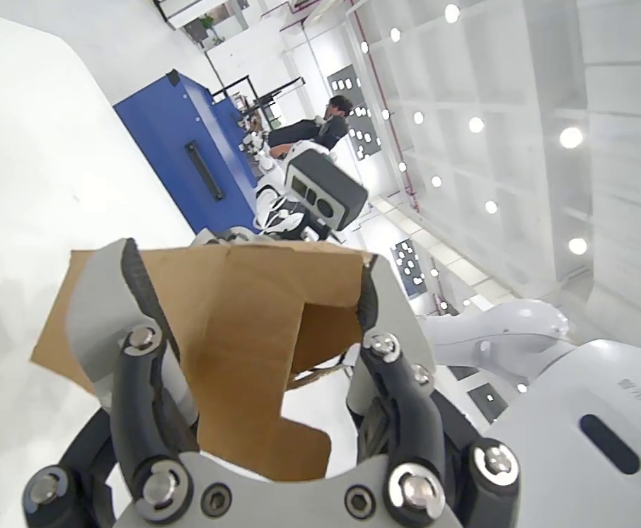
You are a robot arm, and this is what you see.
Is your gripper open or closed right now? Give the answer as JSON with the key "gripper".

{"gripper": "open"}

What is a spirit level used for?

It is used to check whether a surface is perfectly horizontal or vertical.

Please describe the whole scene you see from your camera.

A brown cardboard piece with folds and a cut-out sits between the two fingers of my gripper, and the view of the room is tilted. Behind it are a white surface, a large blue object with a black handle, white robotic equipment and a person in dark clothing. The room is bright, with many round lights on a white ceiling.

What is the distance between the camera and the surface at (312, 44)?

Estimated at 21.1 feet.

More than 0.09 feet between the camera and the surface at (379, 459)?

yes

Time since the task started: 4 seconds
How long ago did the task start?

4 seconds ago.

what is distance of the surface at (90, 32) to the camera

Estimated at 8.2 feet.

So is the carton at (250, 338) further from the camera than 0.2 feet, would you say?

yes

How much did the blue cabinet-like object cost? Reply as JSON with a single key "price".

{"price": "can't tell from the photo"}

